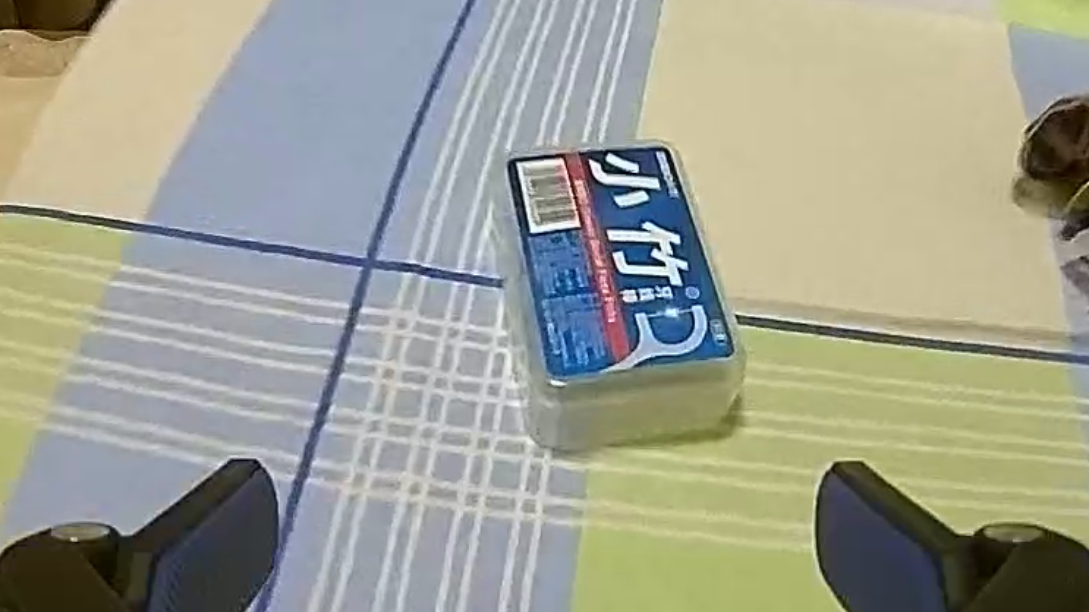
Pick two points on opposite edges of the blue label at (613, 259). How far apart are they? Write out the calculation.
True span: about 4.8 cm
Edges: (526, 276), (702, 243)
Span in the image = sqrt((702 - 526)^2 + (276 - 243)^2) = 179 px
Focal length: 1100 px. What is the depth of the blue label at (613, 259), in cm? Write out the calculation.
Distance = focal length * true span / span in the image = 1100 * 4.8 / 179 = 29.5 cm
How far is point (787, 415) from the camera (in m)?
0.293
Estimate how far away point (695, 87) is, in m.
0.388
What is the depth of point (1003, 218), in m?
0.352
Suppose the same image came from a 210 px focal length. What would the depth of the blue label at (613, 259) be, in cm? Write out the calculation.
Distance = focal length * true span / span in the image = 210 * 4.8 / 179 = 5.6 cm
